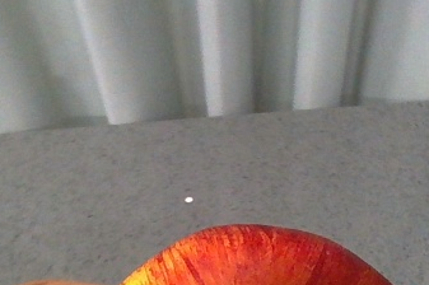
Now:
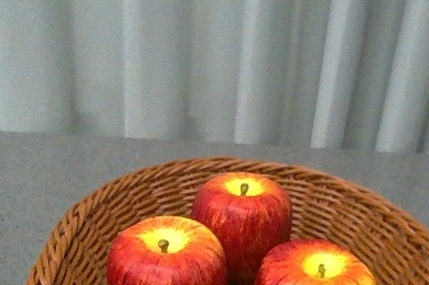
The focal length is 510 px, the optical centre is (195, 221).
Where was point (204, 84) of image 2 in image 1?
[56, 47]
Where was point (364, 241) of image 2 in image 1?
out of view
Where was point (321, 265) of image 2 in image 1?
out of view
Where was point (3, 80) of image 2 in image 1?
out of view
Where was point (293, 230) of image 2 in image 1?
out of view
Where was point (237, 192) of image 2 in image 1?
out of view
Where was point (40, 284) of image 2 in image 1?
out of view
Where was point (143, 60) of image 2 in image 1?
out of view
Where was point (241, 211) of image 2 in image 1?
out of view
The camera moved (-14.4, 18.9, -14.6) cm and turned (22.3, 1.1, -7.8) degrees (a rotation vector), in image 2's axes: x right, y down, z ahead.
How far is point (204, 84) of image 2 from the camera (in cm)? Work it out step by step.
Match in image 1: (56, 47)
Lens distortion: small
With the camera's turn undone = (56, 47) rotated by (-22.3, -1.1, 7.8) degrees = (64, 234)
Parallax in y = 234 − 84 = 150 px
Pixels from centre = 234 − 221 = 13 px
Depth = (focal length × move down − pixels from centre × move ahead) / parallax = (510 × 18.9 − 13 × (-14.6)) / 150 = (9639 − (-189.8)) / 150 = 9828.8 / 150 = 65.5 cm
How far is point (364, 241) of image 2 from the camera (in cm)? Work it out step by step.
Match in image 1: out of view, so can't triangulate
Estimated depth ≈ 35.7 cm
